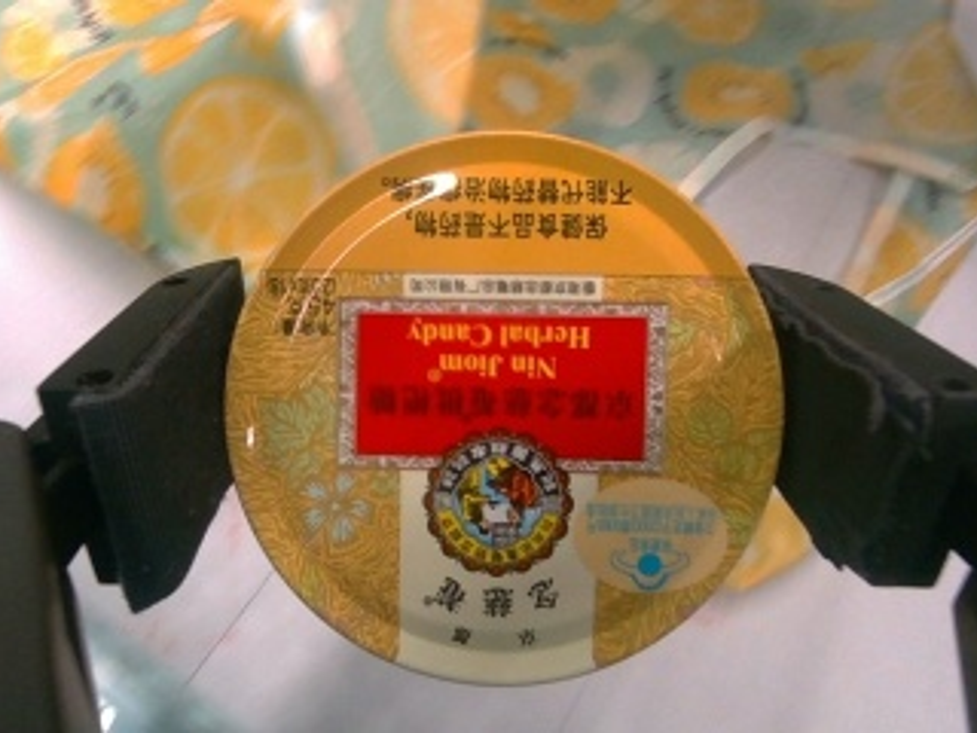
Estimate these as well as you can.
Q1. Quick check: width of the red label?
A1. approx. 13 millimetres

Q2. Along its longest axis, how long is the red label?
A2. approx. 34 millimetres

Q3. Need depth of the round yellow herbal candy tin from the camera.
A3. approx. 77 millimetres

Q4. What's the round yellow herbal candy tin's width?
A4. approx. 66 millimetres

